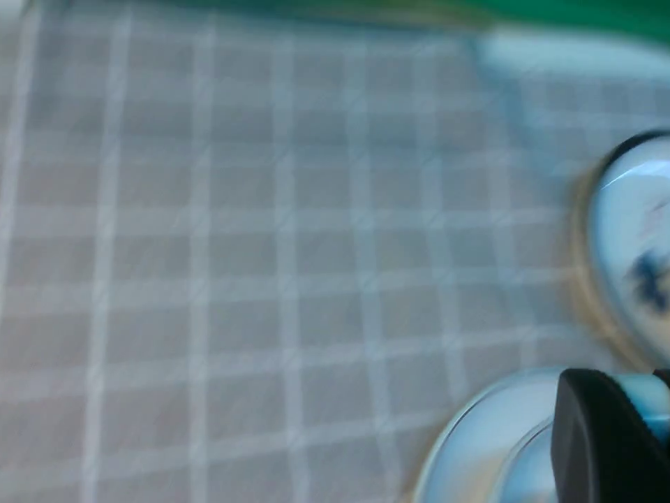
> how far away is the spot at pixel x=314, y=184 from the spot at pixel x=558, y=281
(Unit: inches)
6.5 inches.
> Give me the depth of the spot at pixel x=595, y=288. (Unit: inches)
15.0 inches.
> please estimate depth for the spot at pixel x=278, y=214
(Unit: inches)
14.2 inches.
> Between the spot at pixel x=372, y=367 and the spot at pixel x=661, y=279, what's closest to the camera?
The spot at pixel x=372, y=367.
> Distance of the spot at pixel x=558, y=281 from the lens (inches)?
15.4 inches.
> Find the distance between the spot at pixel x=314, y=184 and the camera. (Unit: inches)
14.7 inches.
